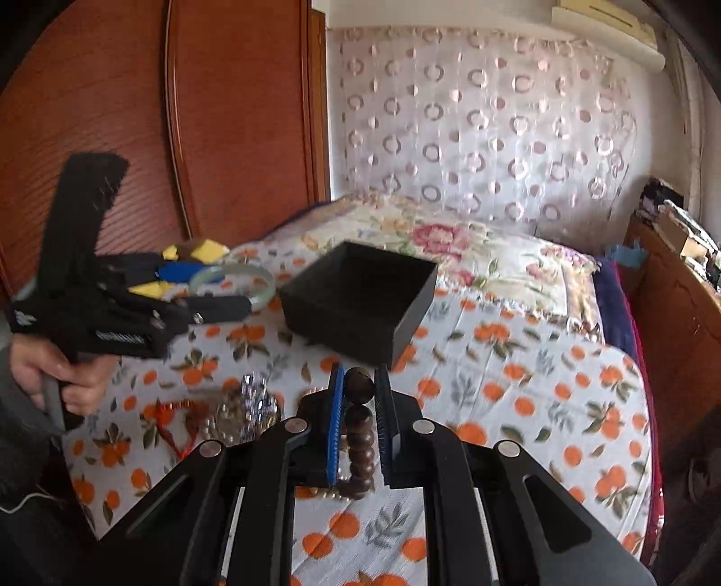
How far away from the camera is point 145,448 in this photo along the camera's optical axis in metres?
0.176

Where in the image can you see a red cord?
(171, 419)

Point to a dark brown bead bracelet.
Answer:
(359, 444)

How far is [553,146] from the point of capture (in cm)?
130.2

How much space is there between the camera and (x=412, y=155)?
1870mm

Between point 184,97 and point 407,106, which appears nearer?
point 184,97

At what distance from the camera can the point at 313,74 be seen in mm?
1011

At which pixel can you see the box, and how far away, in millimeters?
[361,298], 343 millimeters

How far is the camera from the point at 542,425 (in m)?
0.193

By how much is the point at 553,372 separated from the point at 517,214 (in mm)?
1917

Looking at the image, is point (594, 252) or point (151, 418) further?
point (594, 252)

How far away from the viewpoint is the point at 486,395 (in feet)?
0.743

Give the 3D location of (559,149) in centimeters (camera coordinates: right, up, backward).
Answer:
(135.7, 104.3, -128.9)

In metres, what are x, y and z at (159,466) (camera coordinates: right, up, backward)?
(-0.176, -0.143, -0.165)

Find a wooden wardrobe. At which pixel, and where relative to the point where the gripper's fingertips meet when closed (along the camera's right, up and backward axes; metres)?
[180, 135], offset (-0.585, 0.588, -0.515)

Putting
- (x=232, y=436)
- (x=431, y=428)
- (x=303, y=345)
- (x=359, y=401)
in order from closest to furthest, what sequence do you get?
(x=431, y=428) → (x=359, y=401) → (x=232, y=436) → (x=303, y=345)

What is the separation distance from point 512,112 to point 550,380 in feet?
6.375

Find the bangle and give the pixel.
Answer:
(257,272)

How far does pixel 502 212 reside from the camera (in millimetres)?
1780

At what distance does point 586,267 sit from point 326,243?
1.146 metres

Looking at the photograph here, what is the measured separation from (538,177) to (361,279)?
6.197 feet

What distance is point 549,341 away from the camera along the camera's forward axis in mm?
272
